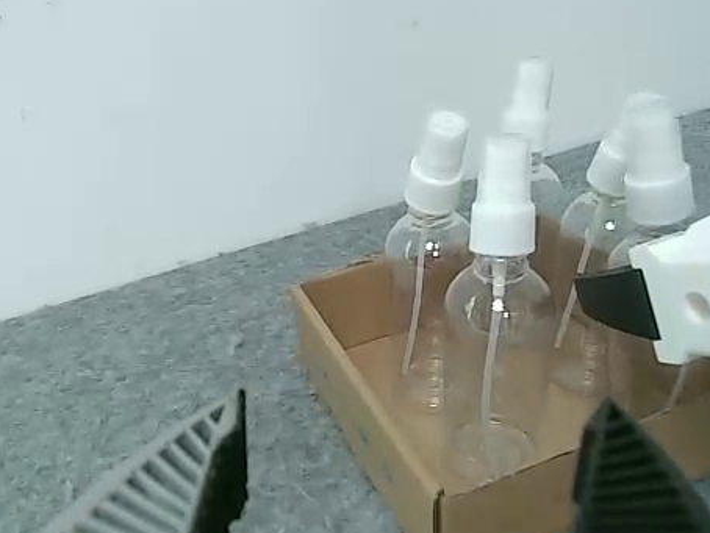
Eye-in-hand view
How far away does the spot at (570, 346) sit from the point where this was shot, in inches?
Roughly 14.5 in.

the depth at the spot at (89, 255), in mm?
About 476 mm from the camera.

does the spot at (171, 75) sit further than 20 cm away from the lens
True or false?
true

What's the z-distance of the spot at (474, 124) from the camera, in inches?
It's 21.4 in away.

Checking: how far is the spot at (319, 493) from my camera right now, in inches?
About 12.0 in.

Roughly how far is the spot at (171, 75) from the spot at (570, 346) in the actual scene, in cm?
About 28.8 cm apart.

